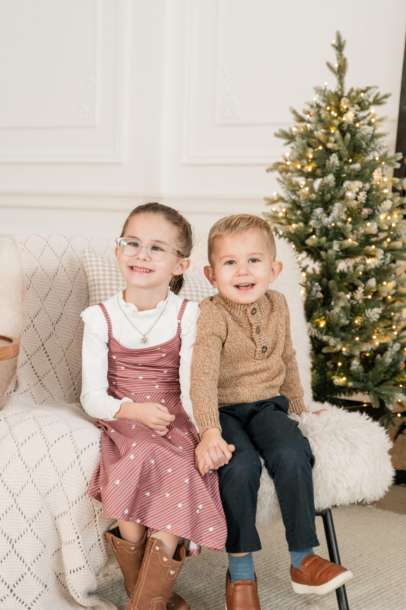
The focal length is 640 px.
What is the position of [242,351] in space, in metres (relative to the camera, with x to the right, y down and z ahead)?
(0.11, 0.13, 1.78)

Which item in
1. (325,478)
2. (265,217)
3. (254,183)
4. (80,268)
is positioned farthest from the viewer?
(254,183)

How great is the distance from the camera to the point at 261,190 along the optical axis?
124 inches

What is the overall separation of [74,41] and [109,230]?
1.05 metres

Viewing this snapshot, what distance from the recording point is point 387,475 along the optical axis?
1682 mm

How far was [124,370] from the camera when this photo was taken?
1.77 m

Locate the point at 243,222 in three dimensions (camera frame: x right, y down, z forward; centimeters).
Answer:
(11, -23, 176)

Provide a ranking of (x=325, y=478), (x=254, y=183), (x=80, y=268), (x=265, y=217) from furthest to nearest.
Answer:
(x=254, y=183) → (x=265, y=217) → (x=80, y=268) → (x=325, y=478)

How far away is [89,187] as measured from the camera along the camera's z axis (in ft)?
11.3

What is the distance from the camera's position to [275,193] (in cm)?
259

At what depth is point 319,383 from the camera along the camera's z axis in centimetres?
246

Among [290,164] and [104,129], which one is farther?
[104,129]

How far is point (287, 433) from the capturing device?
1618mm

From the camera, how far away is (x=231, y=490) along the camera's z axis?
150 cm

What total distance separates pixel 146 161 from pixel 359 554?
6.98ft

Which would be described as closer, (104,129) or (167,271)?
(167,271)

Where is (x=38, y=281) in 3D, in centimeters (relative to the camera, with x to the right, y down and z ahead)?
(-50, -7, 193)

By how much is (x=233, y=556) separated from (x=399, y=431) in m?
1.49

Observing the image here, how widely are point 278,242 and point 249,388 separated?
70 cm

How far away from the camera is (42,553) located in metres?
1.51

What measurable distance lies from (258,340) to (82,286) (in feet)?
2.00

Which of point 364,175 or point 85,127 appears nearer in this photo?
point 364,175

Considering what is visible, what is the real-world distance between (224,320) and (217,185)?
166 cm
